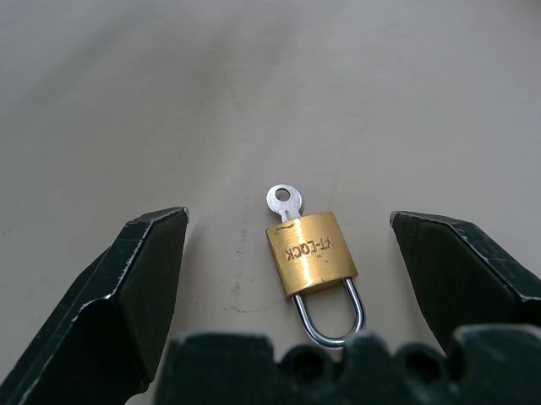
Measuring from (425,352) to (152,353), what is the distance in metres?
0.05

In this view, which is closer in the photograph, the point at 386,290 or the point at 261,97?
the point at 386,290

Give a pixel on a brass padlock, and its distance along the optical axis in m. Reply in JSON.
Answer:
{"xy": [311, 255], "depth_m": 0.099}

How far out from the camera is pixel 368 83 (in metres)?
0.15

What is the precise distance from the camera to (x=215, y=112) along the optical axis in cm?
13.8

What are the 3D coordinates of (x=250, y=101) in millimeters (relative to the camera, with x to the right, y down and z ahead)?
(-7, -42, 142)

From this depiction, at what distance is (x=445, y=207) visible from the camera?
4.53 inches

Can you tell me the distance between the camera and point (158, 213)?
90 millimetres

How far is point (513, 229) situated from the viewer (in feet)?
0.36

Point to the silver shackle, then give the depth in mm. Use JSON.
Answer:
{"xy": [332, 314], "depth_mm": 98}

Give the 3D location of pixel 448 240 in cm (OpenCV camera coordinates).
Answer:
(4.0, 0.9, 7.3)

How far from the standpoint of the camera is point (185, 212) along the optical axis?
0.10 metres

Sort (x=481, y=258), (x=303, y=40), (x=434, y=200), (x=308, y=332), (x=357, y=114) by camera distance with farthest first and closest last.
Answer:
(x=303, y=40) > (x=357, y=114) > (x=434, y=200) > (x=308, y=332) > (x=481, y=258)

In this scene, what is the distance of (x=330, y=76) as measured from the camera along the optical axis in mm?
149

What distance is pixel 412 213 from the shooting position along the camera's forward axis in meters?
0.10

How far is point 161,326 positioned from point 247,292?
1.27 inches

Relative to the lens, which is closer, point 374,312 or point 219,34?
point 374,312
